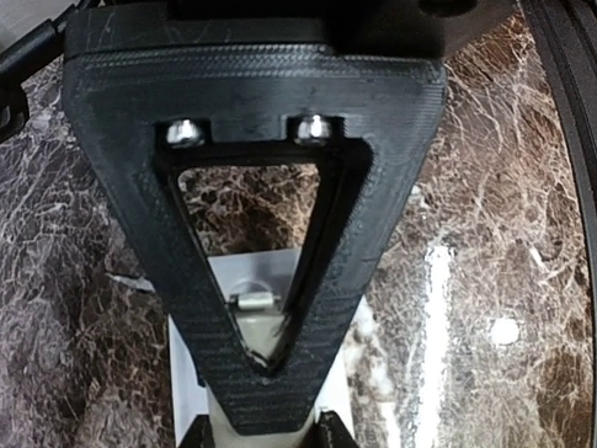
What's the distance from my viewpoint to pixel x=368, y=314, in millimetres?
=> Estimated at 135 millimetres.
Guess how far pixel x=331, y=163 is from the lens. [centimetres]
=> Somewhere near 8 centimetres.
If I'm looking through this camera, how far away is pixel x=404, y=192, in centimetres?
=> It's about 7 centimetres away.
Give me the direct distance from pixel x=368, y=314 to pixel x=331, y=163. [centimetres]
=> 7 centimetres
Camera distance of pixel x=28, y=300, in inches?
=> 5 inches from the camera.
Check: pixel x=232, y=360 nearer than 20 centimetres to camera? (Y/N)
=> Y
